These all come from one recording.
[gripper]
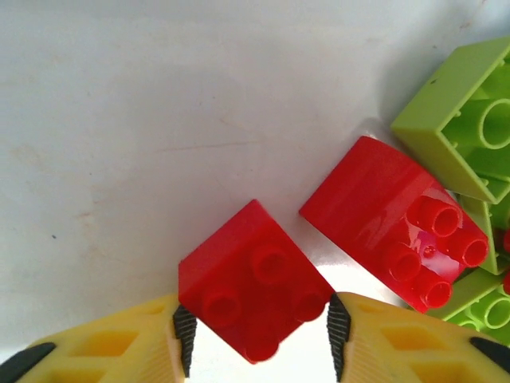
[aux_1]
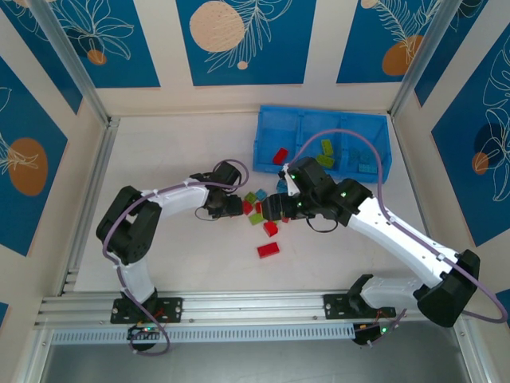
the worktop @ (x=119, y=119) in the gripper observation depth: 8 cm.
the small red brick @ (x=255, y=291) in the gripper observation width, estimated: 3 cm.
